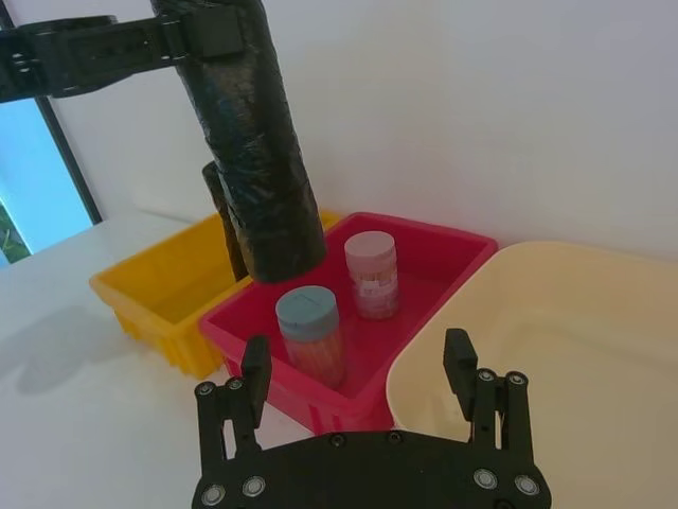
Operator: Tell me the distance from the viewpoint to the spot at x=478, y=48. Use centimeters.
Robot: About 35.3 cm
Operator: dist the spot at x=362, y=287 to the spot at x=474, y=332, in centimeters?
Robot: About 11.2 cm
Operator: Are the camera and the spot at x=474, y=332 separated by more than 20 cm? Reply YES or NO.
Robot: YES
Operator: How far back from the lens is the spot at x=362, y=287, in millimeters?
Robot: About 412 mm
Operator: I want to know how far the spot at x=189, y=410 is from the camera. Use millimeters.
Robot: About 367 mm
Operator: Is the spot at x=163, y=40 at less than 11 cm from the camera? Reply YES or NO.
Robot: NO
